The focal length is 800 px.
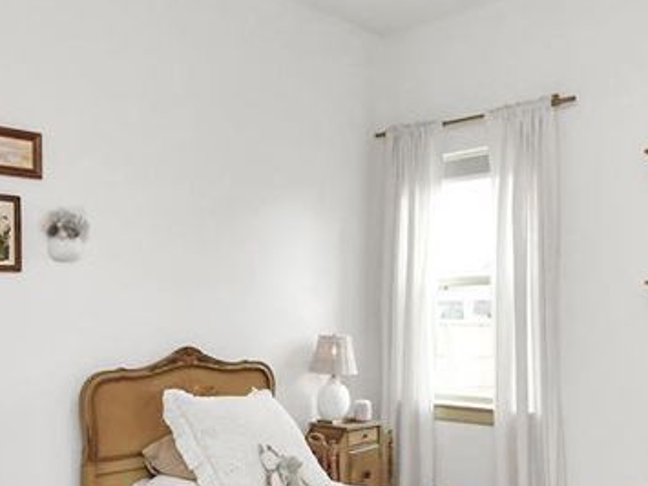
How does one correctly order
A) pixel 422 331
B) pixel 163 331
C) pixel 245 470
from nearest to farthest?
1. pixel 245 470
2. pixel 163 331
3. pixel 422 331

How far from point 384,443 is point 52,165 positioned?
2.36 m

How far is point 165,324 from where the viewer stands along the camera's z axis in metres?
4.02

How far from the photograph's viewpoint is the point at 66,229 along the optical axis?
141 inches

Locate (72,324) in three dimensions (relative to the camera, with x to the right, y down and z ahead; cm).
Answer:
(-114, 37, 364)

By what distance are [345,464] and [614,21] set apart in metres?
2.72

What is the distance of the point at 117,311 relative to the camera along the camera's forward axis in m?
3.82

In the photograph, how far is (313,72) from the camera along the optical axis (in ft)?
16.2

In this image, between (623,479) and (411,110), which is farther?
(411,110)

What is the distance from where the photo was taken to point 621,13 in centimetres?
420

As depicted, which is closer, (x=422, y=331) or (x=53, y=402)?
(x=53, y=402)

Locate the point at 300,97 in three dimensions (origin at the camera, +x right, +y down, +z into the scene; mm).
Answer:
(-139, -854, 4849)

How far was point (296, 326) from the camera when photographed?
4.70m

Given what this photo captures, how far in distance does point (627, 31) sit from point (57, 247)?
9.86 ft

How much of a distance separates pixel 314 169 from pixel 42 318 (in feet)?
6.45

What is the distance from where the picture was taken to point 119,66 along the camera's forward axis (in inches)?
154

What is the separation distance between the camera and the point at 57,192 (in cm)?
364

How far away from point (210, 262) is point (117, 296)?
60cm

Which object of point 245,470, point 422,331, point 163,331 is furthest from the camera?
point 422,331

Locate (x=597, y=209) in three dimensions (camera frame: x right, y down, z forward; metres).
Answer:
(1.44, -0.17, 4.22)

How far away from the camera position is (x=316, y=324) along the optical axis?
190 inches

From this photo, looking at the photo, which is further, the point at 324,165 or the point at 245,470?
the point at 324,165

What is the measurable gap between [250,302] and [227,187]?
644 mm
